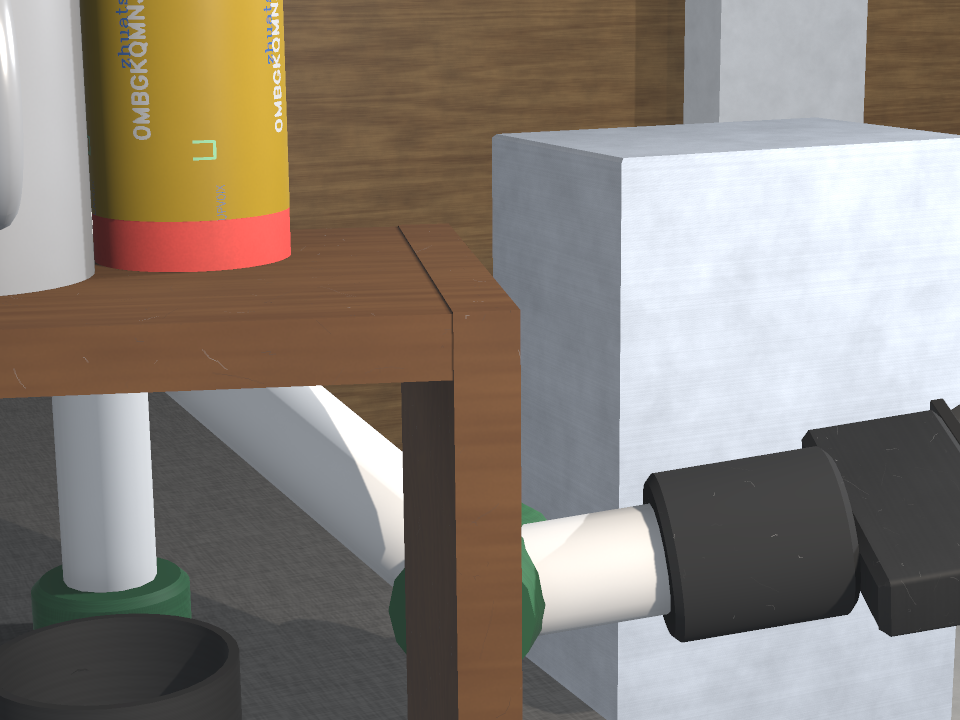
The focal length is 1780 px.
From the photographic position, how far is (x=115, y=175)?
52.5 cm

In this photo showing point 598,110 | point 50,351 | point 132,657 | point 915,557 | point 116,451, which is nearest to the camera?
point 50,351

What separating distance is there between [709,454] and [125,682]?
1.21 meters

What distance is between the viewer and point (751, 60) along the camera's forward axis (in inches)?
138.88

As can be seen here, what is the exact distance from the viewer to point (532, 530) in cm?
68.0

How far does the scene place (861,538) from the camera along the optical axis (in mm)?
667

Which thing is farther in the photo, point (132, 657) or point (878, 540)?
point (878, 540)

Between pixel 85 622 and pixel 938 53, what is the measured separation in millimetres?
3927

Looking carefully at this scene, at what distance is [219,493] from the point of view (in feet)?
3.59

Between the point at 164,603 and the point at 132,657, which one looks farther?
the point at 164,603

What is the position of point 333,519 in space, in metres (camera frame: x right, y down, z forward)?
(-0.057, 0.062, 0.694)

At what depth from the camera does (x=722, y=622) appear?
2.196 ft

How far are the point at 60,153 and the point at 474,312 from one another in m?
0.13

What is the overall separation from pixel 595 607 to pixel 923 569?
0.399 feet

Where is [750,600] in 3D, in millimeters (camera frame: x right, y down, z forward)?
(101, 90, 664)

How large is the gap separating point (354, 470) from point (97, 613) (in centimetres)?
18.5

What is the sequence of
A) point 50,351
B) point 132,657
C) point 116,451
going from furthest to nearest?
point 116,451
point 132,657
point 50,351

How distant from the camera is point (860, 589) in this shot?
2.203 feet

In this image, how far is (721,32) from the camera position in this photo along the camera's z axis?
3.49 metres

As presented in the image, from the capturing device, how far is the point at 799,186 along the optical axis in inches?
66.96

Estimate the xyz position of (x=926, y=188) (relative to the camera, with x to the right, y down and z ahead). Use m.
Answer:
(0.443, -0.170, 1.764)

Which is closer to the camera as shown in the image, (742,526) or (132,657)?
(132,657)

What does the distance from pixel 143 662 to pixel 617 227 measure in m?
1.12
